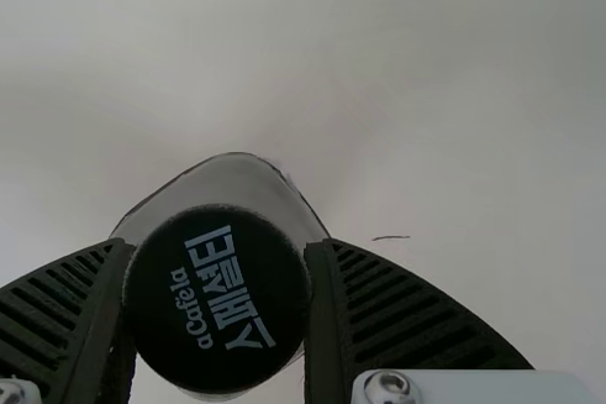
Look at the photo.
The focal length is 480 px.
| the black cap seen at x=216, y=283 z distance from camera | 4 in |
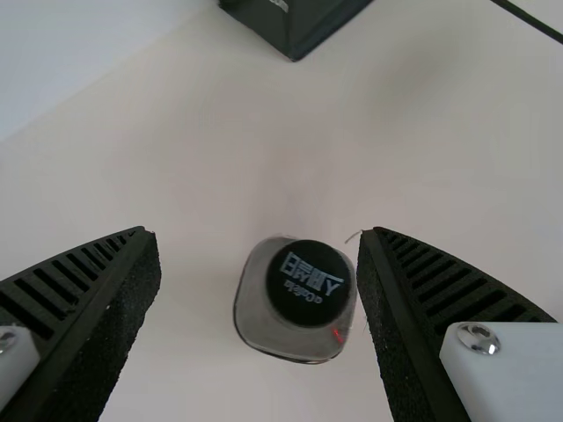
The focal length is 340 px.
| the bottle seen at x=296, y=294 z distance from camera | 6 in |
